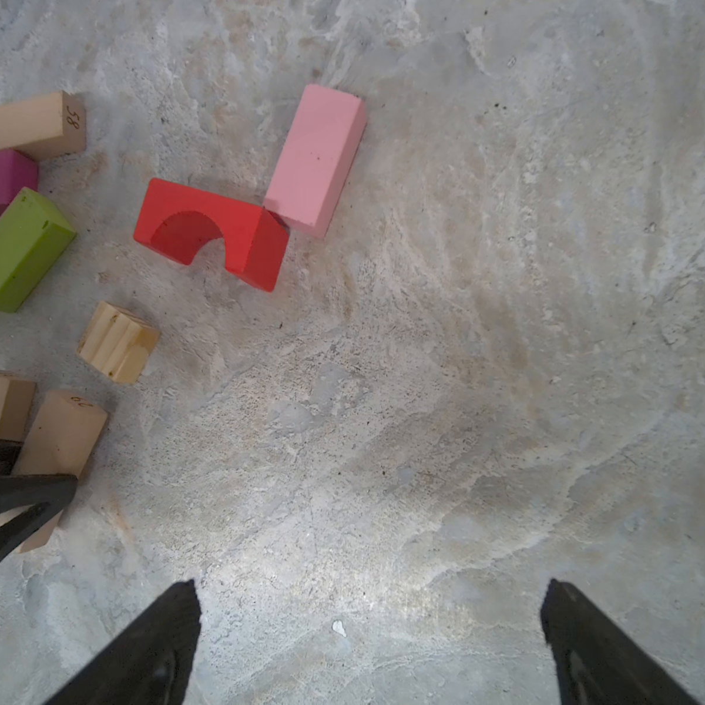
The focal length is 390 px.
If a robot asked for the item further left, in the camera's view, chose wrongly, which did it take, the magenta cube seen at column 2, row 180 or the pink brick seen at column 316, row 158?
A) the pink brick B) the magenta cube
A
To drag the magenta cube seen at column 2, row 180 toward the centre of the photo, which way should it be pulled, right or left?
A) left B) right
B
